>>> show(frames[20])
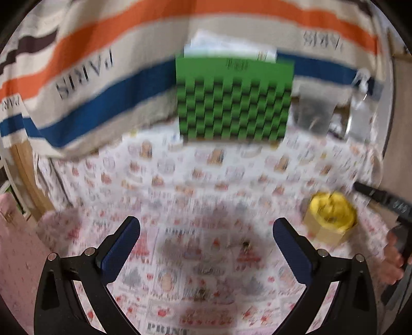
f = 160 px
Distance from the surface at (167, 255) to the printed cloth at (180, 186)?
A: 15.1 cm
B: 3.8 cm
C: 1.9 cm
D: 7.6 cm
A
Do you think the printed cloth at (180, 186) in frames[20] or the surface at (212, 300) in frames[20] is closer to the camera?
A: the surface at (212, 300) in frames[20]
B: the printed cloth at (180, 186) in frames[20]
A
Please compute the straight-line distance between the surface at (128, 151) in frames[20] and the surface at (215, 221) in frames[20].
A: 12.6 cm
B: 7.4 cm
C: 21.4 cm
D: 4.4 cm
C
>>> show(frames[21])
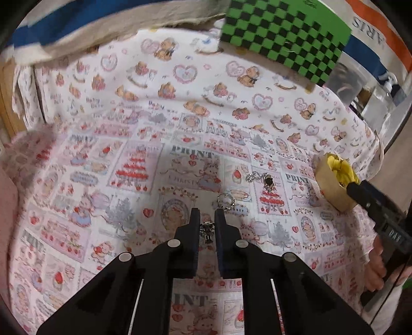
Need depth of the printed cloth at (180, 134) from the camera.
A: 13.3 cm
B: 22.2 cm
B
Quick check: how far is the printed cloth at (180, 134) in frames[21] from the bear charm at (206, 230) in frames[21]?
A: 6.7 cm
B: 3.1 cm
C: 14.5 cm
C
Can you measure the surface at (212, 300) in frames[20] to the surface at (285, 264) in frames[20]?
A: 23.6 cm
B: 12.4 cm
B
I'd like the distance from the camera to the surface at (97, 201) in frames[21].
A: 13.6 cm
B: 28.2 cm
A
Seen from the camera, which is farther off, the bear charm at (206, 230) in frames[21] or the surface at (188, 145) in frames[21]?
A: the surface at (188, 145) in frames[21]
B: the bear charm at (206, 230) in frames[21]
A
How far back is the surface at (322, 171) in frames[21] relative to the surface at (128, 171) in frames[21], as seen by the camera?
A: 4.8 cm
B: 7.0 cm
B
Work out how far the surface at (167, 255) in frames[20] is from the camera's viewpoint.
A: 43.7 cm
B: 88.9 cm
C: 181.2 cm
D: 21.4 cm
D
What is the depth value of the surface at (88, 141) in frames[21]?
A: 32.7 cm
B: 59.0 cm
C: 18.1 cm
C
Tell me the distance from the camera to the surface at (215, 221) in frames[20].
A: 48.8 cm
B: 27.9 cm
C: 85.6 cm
B
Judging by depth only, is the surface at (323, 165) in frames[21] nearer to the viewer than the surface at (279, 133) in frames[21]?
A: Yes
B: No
A
